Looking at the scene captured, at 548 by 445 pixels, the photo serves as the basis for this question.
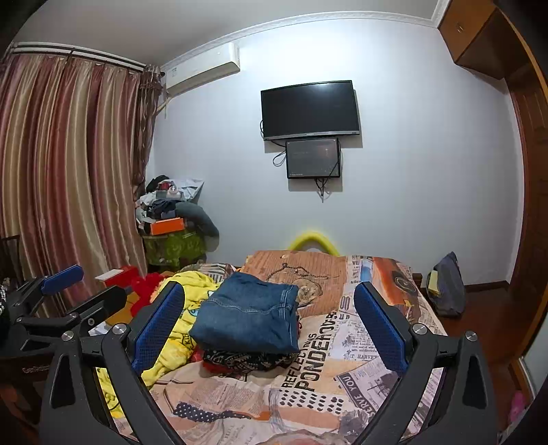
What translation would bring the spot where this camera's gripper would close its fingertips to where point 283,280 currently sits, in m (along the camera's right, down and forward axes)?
(0.062, 0.170, 0.658)

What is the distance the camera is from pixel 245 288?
1.862ft

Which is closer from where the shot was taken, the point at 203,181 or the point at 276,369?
the point at 276,369

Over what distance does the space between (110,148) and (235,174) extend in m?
1.241

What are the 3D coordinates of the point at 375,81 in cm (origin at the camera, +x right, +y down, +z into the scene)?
(83.8, -112.3, 118.8)

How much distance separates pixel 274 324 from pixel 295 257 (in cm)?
51.3

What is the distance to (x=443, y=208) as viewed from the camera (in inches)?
47.51

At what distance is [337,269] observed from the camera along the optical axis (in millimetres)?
856

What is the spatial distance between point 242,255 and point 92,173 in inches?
63.23

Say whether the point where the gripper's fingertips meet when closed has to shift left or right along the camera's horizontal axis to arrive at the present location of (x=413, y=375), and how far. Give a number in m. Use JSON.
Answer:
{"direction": "right", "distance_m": 0.051}

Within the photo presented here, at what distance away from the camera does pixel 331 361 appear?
1.294 ft

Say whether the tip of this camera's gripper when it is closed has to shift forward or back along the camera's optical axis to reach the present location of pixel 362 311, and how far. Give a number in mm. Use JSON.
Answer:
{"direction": "back", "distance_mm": 20}

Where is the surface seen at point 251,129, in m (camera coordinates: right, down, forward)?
(-0.129, -0.809, 1.640)

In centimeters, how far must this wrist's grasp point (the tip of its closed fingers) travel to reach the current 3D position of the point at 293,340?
32.0

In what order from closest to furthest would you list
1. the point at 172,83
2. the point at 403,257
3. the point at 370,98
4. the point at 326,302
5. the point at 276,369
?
the point at 276,369, the point at 326,302, the point at 370,98, the point at 403,257, the point at 172,83

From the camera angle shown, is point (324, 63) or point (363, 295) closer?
point (363, 295)

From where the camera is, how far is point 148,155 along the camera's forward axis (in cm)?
201.4

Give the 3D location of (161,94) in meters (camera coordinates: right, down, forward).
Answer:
(-1.228, -1.537, 1.880)

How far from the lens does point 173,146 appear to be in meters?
1.967

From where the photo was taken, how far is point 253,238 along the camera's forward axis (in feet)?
6.048

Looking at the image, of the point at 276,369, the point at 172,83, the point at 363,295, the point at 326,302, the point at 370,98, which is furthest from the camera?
the point at 172,83

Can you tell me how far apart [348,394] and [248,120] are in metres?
1.843

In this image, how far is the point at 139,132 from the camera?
175.2 cm

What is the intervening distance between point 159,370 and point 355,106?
5.800 feet

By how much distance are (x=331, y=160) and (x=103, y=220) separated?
1.944 m

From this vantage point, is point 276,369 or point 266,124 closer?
point 276,369

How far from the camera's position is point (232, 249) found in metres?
1.947
